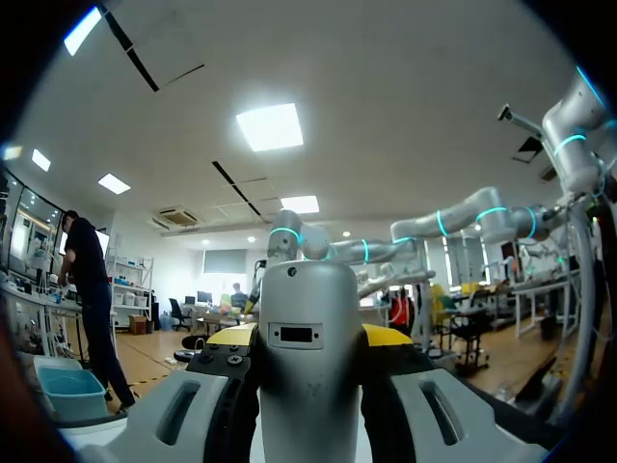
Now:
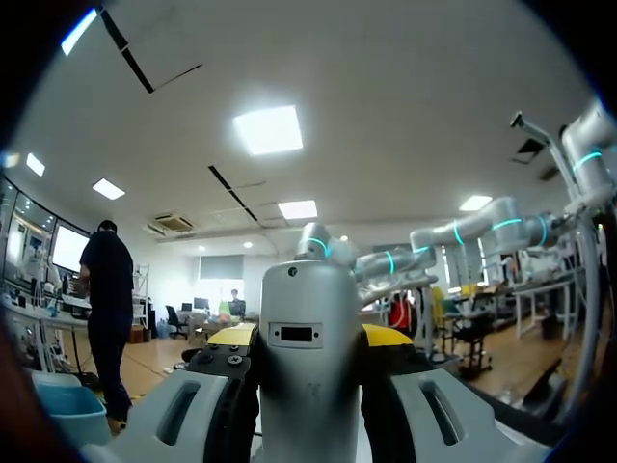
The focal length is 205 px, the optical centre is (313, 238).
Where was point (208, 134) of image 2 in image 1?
[212, 130]
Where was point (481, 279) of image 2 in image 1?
[483, 278]
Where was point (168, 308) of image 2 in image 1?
[171, 301]
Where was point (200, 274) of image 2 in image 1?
[203, 268]
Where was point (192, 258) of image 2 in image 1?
[196, 252]
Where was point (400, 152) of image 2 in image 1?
[400, 149]
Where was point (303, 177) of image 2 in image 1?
[304, 173]
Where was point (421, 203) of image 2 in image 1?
[423, 200]
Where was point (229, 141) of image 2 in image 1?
[231, 138]
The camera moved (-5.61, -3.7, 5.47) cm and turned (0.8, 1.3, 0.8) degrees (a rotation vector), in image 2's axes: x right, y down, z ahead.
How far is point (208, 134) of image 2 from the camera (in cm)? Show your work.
Match in image 1: (212, 130)
Lens distortion: too large to triangulate
Depth by eye: about 172.0 cm
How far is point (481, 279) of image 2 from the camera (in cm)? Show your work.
Match in image 1: (483, 278)
Lens distortion: too large to triangulate
Depth by eye: about 375.5 cm
